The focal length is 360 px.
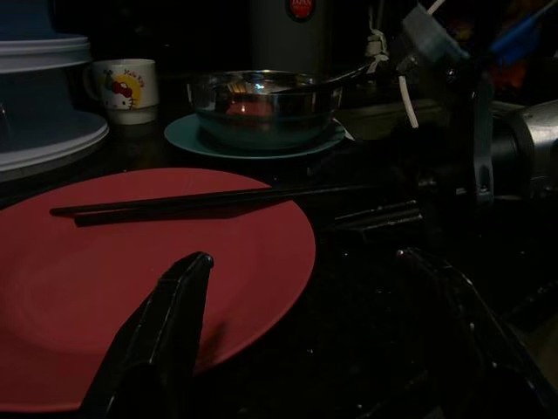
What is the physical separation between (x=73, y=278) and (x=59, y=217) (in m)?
0.073

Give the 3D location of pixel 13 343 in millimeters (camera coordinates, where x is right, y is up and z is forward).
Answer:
(-123, -64, 158)

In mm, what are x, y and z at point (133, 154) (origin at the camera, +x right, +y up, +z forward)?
(-169, 56, 398)

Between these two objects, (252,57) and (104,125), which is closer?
(104,125)

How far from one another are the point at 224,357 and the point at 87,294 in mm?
102

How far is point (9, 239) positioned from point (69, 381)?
0.138 meters

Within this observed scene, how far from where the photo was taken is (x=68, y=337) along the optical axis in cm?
16.7

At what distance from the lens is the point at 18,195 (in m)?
0.304

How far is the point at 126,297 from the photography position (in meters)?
0.193

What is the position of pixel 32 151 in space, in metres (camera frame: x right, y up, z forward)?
(-0.252, 0.052, 0.352)

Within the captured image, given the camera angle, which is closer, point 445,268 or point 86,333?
point 445,268

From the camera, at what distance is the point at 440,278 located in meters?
0.086

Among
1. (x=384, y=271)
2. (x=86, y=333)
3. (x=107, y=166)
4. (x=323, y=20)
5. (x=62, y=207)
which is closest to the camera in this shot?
(x=86, y=333)

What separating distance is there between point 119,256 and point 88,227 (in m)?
0.049

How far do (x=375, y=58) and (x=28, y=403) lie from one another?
29.01 inches

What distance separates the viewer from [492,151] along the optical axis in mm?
214

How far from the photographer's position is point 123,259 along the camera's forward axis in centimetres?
22.3

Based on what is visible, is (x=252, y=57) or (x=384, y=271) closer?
(x=384, y=271)

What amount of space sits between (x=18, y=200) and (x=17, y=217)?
67mm

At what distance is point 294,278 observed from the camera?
0.189 m

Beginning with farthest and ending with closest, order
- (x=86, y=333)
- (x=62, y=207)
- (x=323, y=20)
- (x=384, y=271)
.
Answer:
(x=323, y=20)
(x=62, y=207)
(x=384, y=271)
(x=86, y=333)

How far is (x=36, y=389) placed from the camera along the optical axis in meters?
0.128

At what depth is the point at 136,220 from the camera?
0.863 feet
